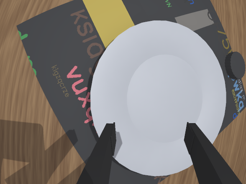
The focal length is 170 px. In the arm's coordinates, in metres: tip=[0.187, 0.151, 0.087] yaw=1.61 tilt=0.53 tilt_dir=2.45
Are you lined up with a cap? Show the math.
Cap: at (235, 65)
Going straight down, the gripper lands at: (115, 115)
Error right in the image: about 0.226 m
Error up in the image: about 0.083 m
Image right, in the arm's axes = (cos(yaw), sin(yaw)) = (cos(1.61), sin(1.61)) = (-0.039, 0.999)
Image up, in the arm's axes = (-sin(yaw), cos(yaw)) = (-0.999, -0.039)
Move = error right * image right + error up * image up = 0.226 * (-0.039, 0.999) + 0.083 * (-0.999, -0.039) = (-0.092, 0.223) m
New position = tip + move = (0.187, 0.151) + (-0.092, 0.223) = (0.095, 0.374) m
Length of the move = sqrt((-0.092)^2 + 0.223^2) = 0.241 m
Lined up (within 0.02 m)? 0.241 >= 0.02, so no
